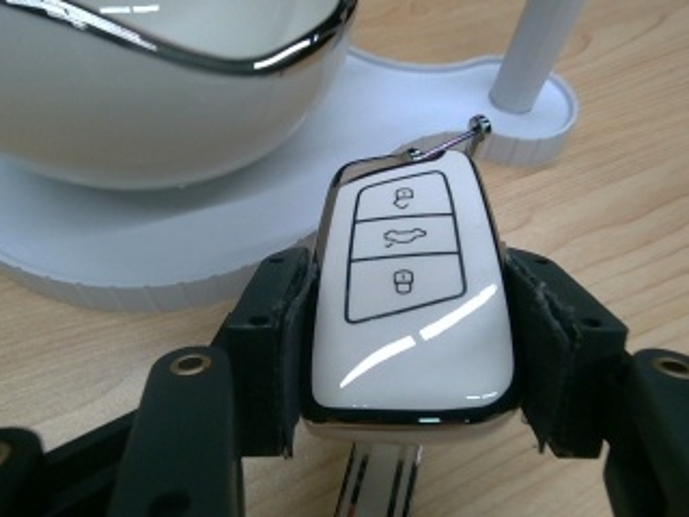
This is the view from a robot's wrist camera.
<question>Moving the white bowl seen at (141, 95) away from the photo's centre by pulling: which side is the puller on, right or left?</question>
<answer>Left</answer>
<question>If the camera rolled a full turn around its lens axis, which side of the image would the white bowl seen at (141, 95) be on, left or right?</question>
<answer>Left</answer>
